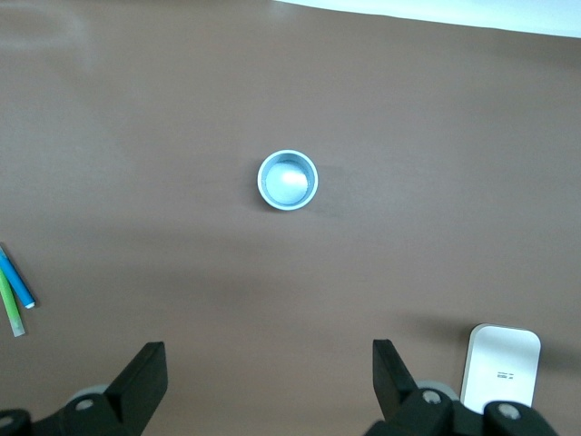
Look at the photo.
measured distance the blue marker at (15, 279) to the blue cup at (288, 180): 20.0 in
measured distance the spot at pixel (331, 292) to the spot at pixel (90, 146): 19.7 in
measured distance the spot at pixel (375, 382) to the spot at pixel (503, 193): 23.3 in
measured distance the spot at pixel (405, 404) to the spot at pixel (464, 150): 23.7 in
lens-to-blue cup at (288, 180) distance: 24.1 in
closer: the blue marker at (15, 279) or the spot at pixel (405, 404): the spot at pixel (405, 404)
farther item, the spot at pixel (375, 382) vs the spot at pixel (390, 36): the spot at pixel (390, 36)
